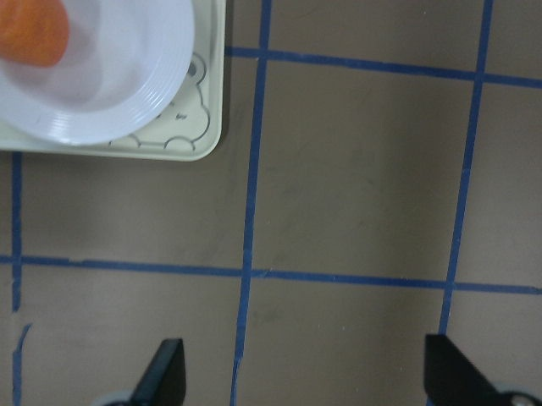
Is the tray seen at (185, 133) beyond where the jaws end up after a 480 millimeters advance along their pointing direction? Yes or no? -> no
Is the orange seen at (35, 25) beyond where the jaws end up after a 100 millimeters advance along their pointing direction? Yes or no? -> yes
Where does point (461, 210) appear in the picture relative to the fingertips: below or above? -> above
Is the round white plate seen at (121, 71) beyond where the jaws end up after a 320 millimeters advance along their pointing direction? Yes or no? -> no
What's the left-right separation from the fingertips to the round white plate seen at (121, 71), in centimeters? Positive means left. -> 16.5
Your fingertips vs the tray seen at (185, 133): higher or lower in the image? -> lower
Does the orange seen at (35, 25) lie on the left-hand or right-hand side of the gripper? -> left
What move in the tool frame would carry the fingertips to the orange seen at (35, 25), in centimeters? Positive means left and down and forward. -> (21.3, -18.8, 19.1)
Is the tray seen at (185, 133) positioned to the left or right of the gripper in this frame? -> left
